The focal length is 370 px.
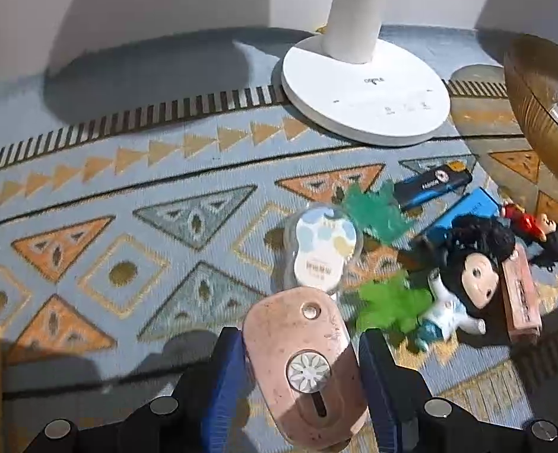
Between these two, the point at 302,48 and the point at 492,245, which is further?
the point at 302,48

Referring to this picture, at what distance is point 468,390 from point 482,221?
10.4cm

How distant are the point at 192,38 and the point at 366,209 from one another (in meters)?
0.26

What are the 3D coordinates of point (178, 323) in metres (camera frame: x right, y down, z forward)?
(-0.058, 0.055, 0.199)

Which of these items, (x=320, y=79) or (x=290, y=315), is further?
(x=320, y=79)

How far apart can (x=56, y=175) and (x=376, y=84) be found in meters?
0.28

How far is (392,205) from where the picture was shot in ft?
0.77

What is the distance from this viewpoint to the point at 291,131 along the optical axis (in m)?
0.28

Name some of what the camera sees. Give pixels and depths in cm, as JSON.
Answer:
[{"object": "pink oval gadget", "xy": [306, 370], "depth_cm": 11.1}, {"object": "black lighter", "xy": [433, 183], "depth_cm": 25.3}]

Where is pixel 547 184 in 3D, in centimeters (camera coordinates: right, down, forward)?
(25.9, -4.5, 28.5)

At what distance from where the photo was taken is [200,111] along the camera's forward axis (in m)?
0.29

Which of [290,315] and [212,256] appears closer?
[290,315]

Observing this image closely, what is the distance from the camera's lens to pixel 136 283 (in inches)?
8.24

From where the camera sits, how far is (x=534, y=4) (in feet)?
1.13

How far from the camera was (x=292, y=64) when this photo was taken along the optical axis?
305 millimetres

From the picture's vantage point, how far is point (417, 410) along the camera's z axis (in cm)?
7.0

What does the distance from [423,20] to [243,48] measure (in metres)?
0.22

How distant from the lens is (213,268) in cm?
21.8
